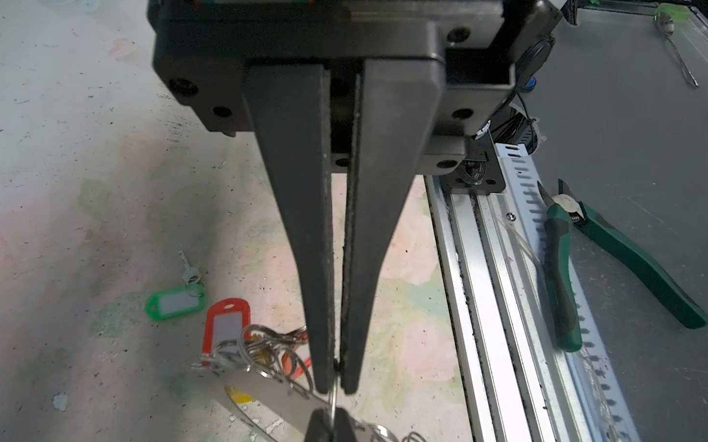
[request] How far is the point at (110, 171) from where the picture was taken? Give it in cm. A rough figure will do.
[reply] Maybe 31 cm.
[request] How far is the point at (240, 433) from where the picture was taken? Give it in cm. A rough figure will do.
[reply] Maybe 23 cm.
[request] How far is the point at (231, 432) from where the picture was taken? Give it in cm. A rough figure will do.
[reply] Maybe 22 cm.
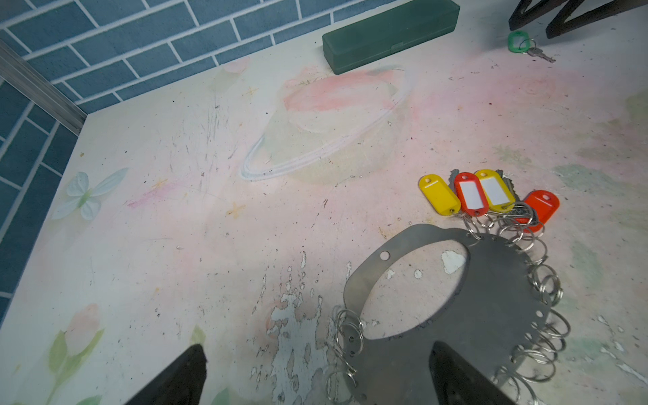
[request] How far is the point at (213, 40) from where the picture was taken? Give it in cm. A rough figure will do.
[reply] Maybe 44 cm.
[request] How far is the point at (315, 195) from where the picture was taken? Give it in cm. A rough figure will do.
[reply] Maybe 26 cm.
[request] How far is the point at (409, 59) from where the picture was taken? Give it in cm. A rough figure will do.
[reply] Maybe 34 cm.
